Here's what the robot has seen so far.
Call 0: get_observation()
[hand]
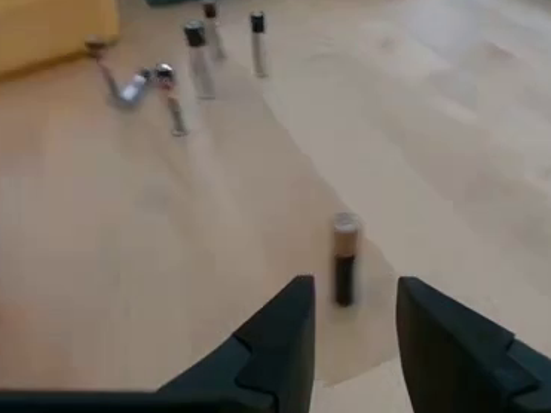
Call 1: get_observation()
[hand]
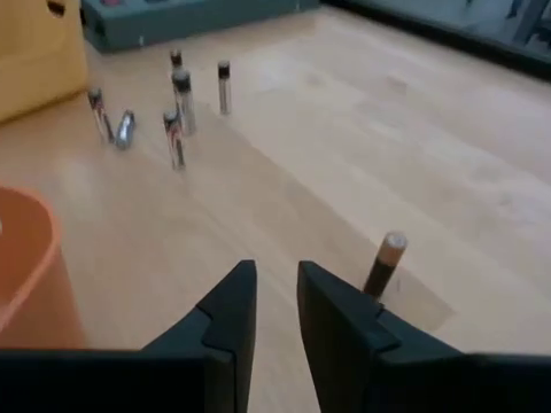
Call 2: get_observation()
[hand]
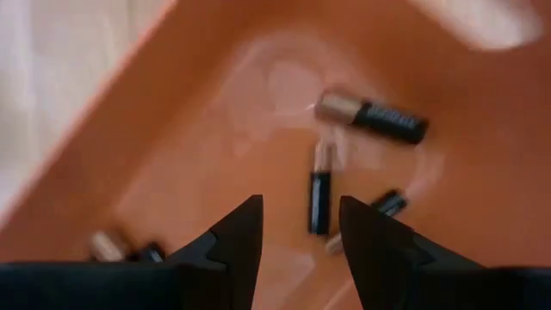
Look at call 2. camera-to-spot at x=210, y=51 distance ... 13.7 cm
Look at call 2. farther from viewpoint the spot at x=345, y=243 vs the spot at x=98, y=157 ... the spot at x=98, y=157
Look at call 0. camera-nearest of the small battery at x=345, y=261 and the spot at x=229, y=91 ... the small battery at x=345, y=261
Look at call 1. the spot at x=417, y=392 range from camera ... 4.8 cm
